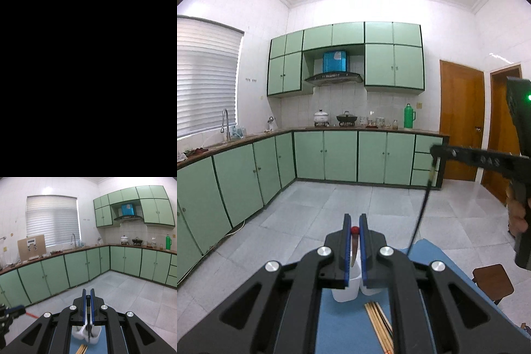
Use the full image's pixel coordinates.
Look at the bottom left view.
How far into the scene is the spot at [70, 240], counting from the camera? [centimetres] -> about 208.6 cm
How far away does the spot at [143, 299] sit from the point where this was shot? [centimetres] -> about 112.1 cm
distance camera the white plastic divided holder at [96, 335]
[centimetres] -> about 26.3 cm
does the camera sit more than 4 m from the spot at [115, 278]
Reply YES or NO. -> NO
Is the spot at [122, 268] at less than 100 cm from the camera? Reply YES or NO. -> NO
